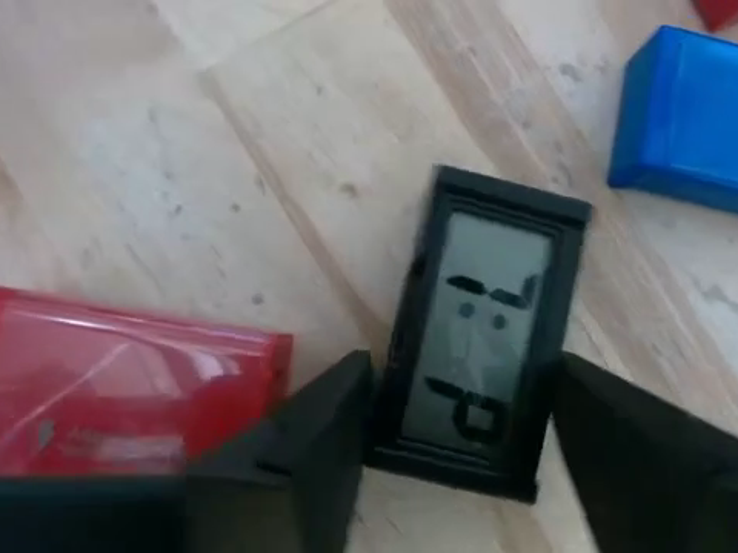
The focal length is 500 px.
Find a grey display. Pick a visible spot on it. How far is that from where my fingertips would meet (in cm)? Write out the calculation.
Where the fingertips would meet: at (457, 368), depth ≈ 11.0 cm
Grey display: at (477, 331), depth ≈ 9.8 cm
Ahead = object depth - fingertip depth = 9.8 - 11.0 = -1.2 cm
Right of the fingertips ≈ 0.3 cm
Down from the fingertips ≈ -0.9 cm
Distance = √(ahead² + right² + down²) = √((-1.2)² + 0.3² + (-0.9)²) = 1.5 cm
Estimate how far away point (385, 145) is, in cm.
10.7
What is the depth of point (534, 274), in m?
0.100
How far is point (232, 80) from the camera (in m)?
0.103
